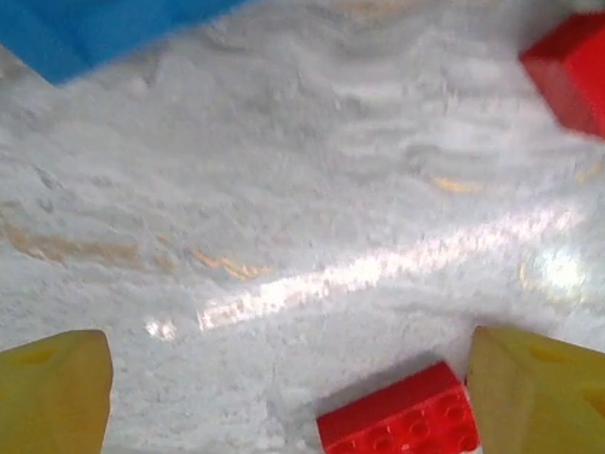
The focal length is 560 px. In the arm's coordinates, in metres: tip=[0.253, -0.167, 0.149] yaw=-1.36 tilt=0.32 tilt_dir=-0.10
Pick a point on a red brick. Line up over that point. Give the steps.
Red brick: at (402, 427)
Spot straight below the gripper: (254, 189)
Gap right in the image ≈ 0.059 m
Gap up in the image ≈ -0.100 m
Image right, in the arm's axes = (cos(yaw), sin(yaw)) = (cos(-1.36), sin(-1.36)) = (0.209, -0.978)
Image up, in the arm's axes = (-sin(yaw), cos(yaw)) = (0.978, 0.209)
Move = gap right × image right + gap up × image up = 0.059 × (0.209, -0.978) + (-0.100) × (0.978, 0.209) = (-0.085, -0.079) m
Target = tip + move = (0.253, -0.167) + (-0.085, -0.079) = (0.168, -0.246) m
Distance to move = √((-0.085)² + (-0.079)²) = 0.116 m
Lined up already (within 0.02 m)? 0.116 ≥ 0.02, so no
